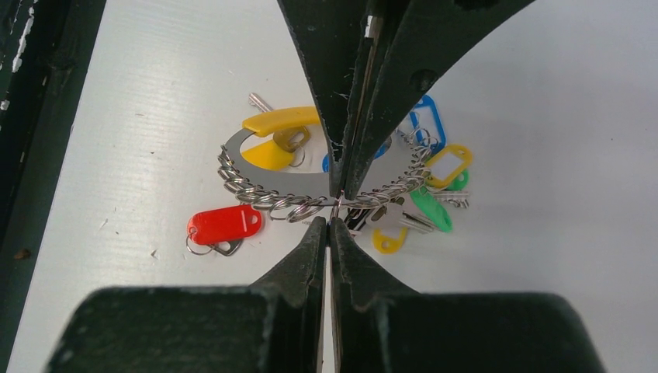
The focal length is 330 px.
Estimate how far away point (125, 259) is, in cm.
21.7
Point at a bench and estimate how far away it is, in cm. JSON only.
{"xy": [544, 116], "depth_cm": 27.3}
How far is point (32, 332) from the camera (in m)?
0.205
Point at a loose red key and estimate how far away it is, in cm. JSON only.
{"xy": [225, 224], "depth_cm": 22.2}
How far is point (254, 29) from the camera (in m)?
0.249
